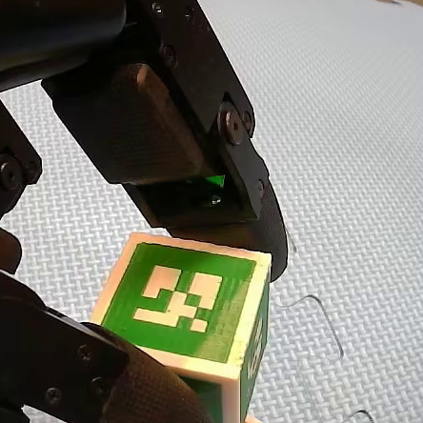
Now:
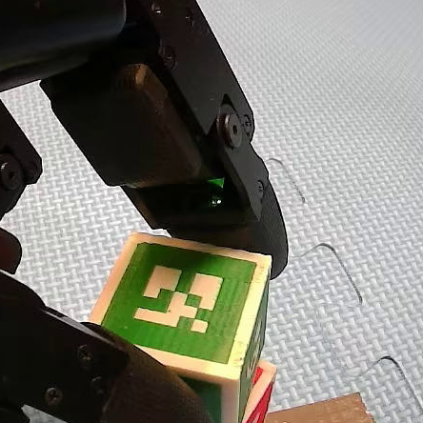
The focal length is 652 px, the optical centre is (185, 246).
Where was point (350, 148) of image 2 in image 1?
[343, 197]
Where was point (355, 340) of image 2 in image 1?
[334, 393]
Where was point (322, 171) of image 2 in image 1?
[315, 221]
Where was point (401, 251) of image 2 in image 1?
[384, 308]
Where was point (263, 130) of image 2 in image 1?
hidden
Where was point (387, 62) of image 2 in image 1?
[386, 107]
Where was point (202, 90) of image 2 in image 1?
moved
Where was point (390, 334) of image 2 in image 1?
[366, 389]
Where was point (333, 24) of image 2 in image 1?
[336, 62]
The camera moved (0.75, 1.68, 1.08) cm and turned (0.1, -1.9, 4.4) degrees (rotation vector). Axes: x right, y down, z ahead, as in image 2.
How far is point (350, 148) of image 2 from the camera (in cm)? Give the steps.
In image 1: (343, 197)
Lens distortion: too large to triangulate
Depth by eye ≈ 29.7 cm
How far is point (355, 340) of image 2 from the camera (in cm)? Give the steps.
In image 1: (334, 393)
Lens distortion: too large to triangulate
Depth by eye ≈ 20.9 cm
